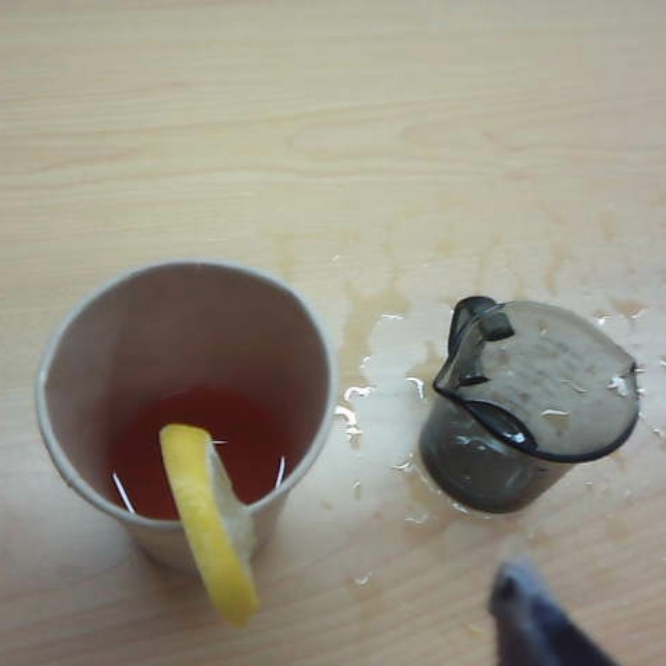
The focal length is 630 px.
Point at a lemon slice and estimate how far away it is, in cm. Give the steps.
Pixel: (208, 522)
Edge pixels: (181, 425), (252, 617)
Apparent size = √((252 - 181)² + (617 - 425)²) = 205 px
Actual size ≈ 4.1 cm
Depth = focal length · actual size / apparent size = 630 · 4.1 / 205 = 12.6 cm
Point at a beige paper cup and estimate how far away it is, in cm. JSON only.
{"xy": [92, 348], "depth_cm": 17.0}
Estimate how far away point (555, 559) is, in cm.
22.8
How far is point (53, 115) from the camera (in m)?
0.347
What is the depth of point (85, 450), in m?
0.174
